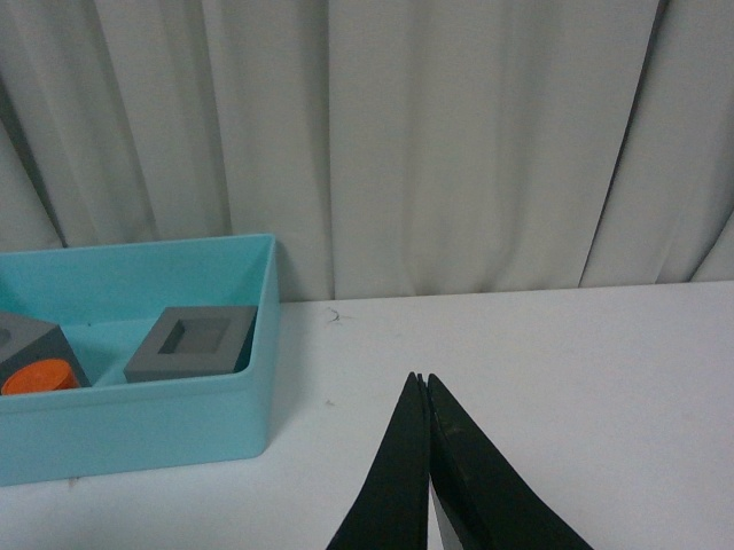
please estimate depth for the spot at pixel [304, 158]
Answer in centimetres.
48.0 centimetres, roughly.
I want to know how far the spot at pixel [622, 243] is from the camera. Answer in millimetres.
About 552 millimetres from the camera.
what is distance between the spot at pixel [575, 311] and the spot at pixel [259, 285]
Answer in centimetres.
Estimated: 38.4 centimetres.
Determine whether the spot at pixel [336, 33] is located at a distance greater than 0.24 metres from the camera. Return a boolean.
true
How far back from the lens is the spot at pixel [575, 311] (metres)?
It's roughly 0.555 metres from the lens.
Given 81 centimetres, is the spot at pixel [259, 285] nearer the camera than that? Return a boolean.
true
